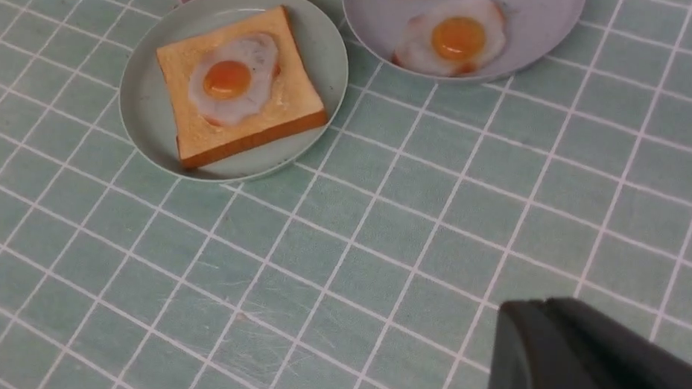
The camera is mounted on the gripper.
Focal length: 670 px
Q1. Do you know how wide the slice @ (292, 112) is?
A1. About 11.0 cm

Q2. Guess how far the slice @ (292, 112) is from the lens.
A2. About 51.2 cm

